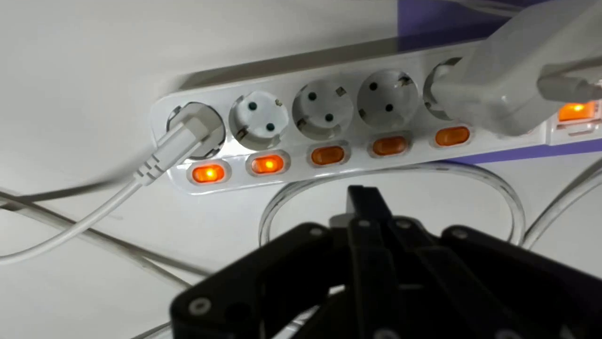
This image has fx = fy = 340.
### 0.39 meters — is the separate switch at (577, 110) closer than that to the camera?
Yep

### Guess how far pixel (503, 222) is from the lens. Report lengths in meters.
0.293

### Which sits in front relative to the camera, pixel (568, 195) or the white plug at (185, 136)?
white plug at (185, 136)

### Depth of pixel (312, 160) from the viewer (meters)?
0.236

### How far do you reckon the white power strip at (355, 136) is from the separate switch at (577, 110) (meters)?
0.144

